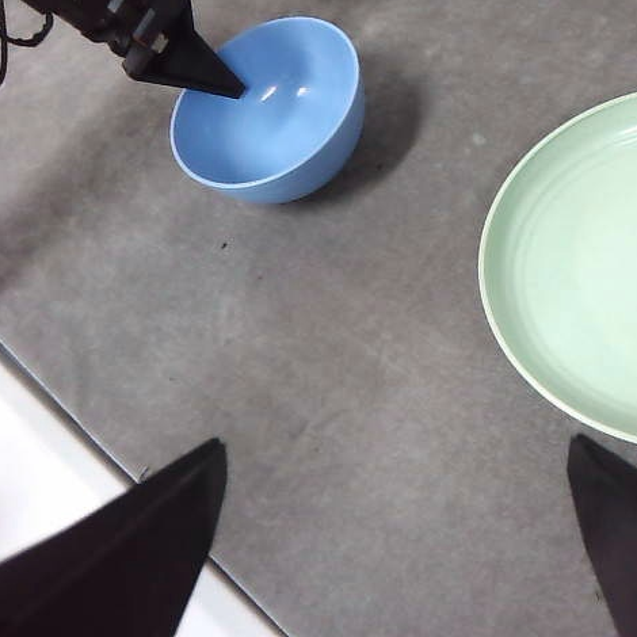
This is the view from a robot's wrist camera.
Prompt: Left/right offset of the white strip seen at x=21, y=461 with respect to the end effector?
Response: The TCP must translate sideways to align with the white strip seen at x=21, y=461, by 25.4 centimeters left.

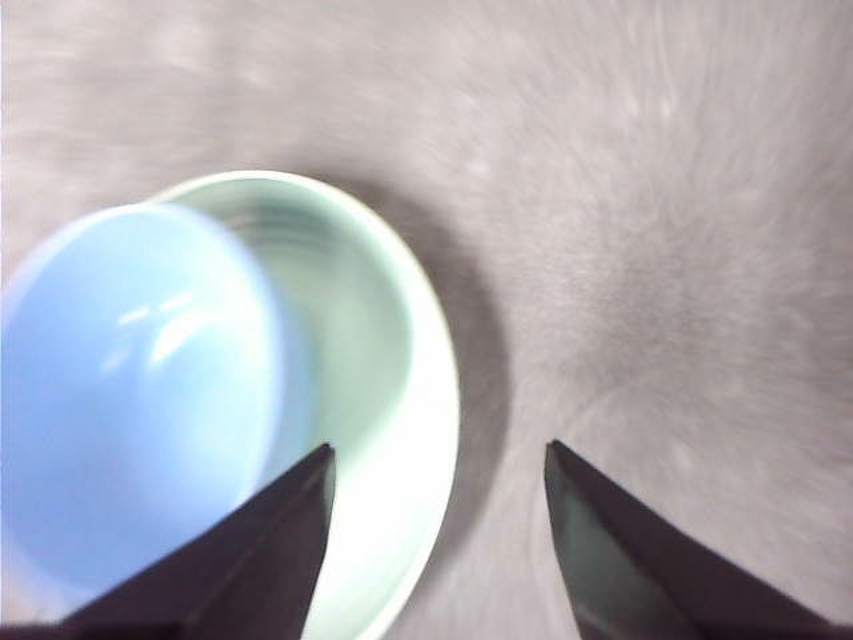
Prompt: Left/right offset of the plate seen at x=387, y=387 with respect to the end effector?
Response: The TCP must translate sideways to align with the plate seen at x=387, y=387, by 2.0 centimeters left.

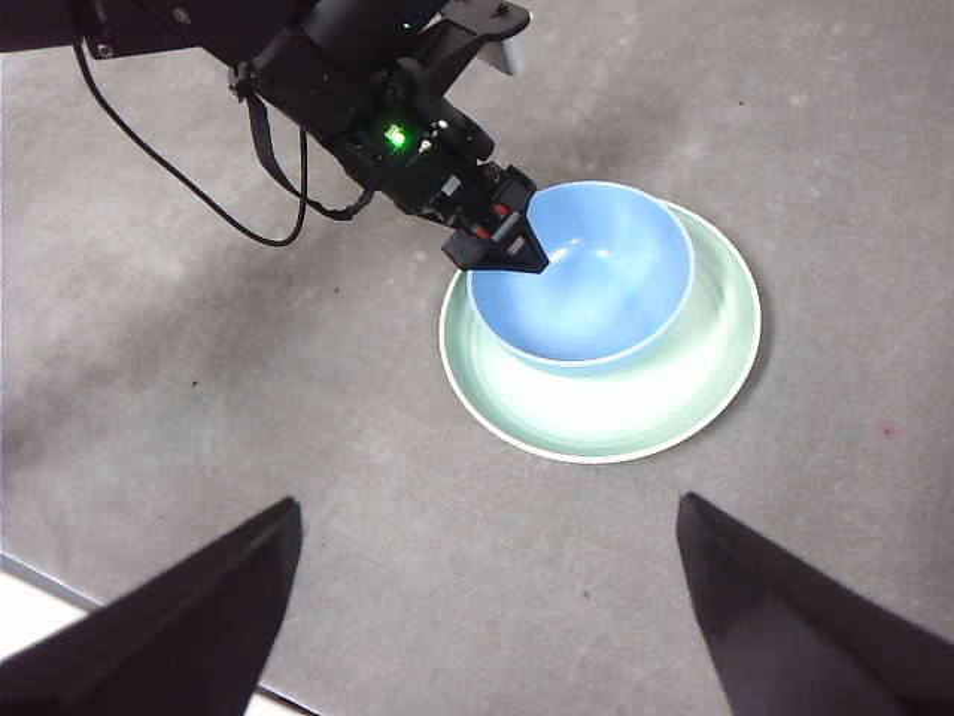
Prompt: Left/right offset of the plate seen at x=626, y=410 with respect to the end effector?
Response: The TCP must translate sideways to align with the plate seen at x=626, y=410, by 8.5 centimeters right.

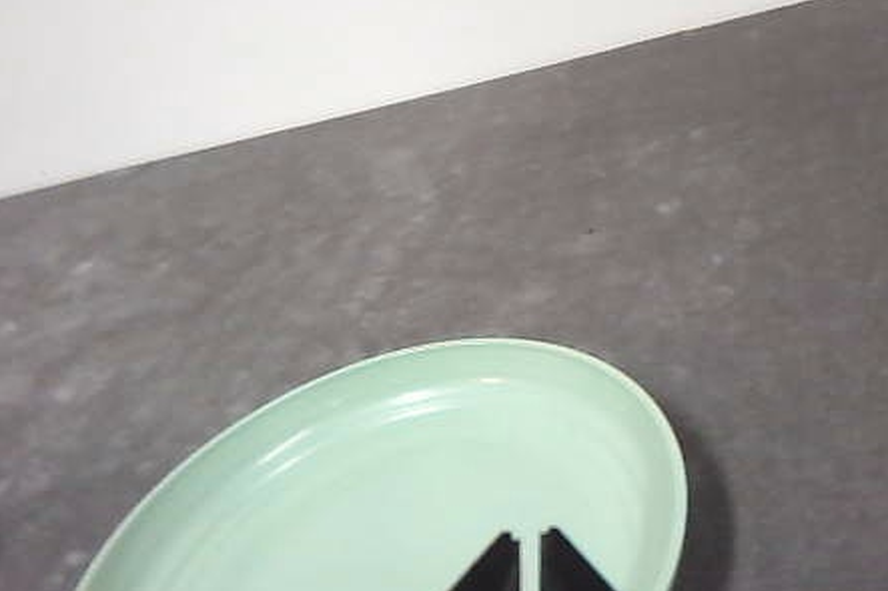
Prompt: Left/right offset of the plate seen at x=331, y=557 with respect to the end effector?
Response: The TCP must translate sideways to align with the plate seen at x=331, y=557, by 6.7 centimeters left.

